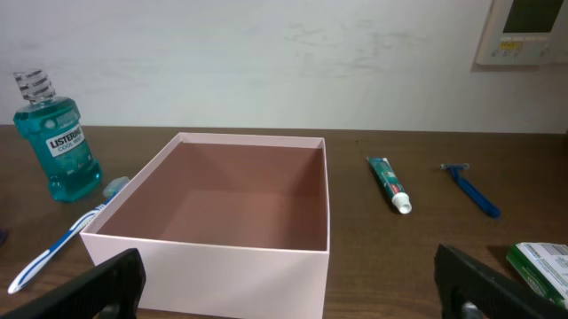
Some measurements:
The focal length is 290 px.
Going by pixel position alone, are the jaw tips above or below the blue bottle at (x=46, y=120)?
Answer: below
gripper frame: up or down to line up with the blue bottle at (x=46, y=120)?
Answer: down
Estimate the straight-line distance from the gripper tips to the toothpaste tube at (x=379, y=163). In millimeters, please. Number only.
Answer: 406
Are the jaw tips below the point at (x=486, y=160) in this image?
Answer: yes
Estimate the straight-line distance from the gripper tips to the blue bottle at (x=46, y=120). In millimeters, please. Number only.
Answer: 404
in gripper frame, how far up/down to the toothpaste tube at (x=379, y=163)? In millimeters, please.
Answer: down: 130
